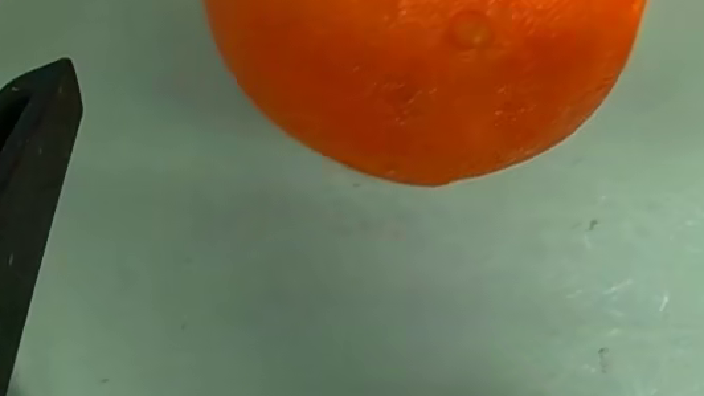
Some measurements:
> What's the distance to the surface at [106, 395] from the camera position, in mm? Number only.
205
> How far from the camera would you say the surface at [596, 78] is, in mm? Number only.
133
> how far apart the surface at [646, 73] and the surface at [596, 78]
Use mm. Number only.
67
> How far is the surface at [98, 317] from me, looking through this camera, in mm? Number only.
201
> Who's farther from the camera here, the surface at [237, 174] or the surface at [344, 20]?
surface at [237, 174]
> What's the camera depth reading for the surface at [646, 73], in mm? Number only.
193
